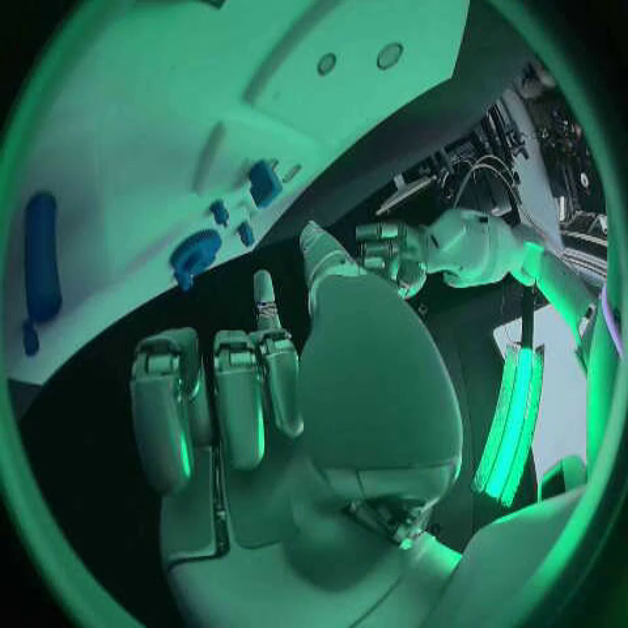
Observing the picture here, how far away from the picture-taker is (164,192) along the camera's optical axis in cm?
8.1

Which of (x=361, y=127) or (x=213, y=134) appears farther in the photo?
(x=361, y=127)

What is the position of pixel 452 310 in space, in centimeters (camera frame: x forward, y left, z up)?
(219.6, -218.6, 3.8)

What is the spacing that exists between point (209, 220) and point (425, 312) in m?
2.96

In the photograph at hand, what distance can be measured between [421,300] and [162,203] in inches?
116.29

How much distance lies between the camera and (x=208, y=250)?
0.565ft

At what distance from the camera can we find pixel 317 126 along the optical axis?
0.11m

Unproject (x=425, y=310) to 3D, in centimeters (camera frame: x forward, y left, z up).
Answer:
(240.8, -180.9, 3.9)

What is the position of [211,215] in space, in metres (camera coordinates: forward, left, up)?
(0.146, 0.096, 0.077)

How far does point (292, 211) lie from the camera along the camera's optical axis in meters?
0.29

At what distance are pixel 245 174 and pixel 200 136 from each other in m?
0.05

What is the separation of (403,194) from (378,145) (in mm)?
1334

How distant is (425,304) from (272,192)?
9.564ft

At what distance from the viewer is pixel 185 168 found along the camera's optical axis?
7.9 centimetres

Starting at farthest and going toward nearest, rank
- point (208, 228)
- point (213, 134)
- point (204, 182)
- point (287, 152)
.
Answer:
1. point (208, 228)
2. point (287, 152)
3. point (204, 182)
4. point (213, 134)

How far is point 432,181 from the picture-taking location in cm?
104.1

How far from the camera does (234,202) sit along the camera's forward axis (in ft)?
0.51

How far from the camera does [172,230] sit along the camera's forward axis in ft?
0.39

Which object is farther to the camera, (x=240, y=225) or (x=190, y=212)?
(x=240, y=225)

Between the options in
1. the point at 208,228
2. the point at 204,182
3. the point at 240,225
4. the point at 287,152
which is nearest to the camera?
the point at 204,182

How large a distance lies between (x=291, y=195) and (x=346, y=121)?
12.0 cm

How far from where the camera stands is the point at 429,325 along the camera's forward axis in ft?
7.43
